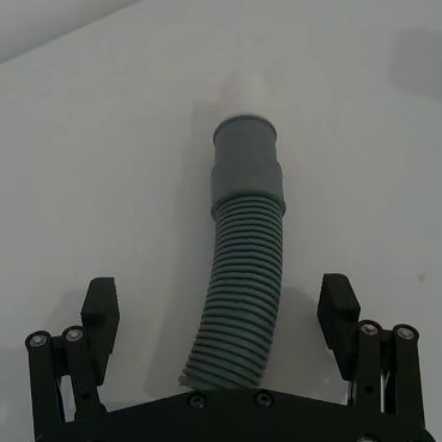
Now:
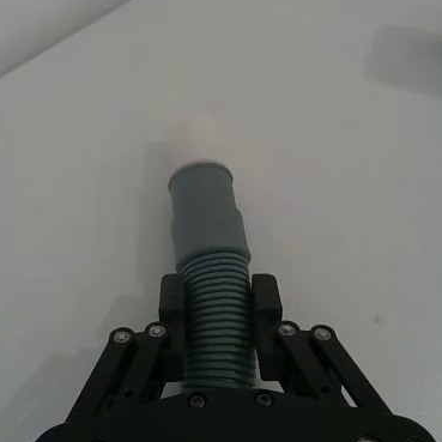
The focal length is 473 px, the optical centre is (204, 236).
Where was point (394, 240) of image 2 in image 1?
[440, 219]
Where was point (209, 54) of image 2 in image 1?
[280, 35]
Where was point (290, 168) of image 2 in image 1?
[345, 141]
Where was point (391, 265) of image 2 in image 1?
[434, 240]
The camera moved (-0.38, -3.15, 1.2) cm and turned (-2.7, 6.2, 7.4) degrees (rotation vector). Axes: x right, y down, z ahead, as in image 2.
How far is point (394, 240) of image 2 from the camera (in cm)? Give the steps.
In image 1: (440, 219)
Lens distortion: small
Without the rotation = (440, 219) rotated by (2.7, -6.2, -7.4) degrees = (375, 172)
Disparity in y = 172 − 240 = -68 px
Pixels from centre = 172 − 236 = -64 px
Depth = (focal length × move down − pixels from centre × move ahead) / disparity = (473 × (-3.15) − (-64) × 1.2) / (-68) = (-1489.95 − (-76.8)) / (-68) = -1413.15 / (-68) = 20.8 cm
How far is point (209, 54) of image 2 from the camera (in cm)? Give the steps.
In image 1: (280, 35)
Lens distortion: small
Without the rotation = (280, 35) rotated by (2.7, -6.2, -7.4) degrees = (201, 5)
Disparity in y = 5 − 54 = -49 px
Pixels from centre = 5 − 236 = -231 px
Depth = (focal length × move down − pixels from centre × move ahead) / disparity = (473 × (-3.15) − (-231) × 1.2) / (-49) = (-1489.95 − (-277.2)) / (-49) = -1212.75 / (-49) = 24.8 cm
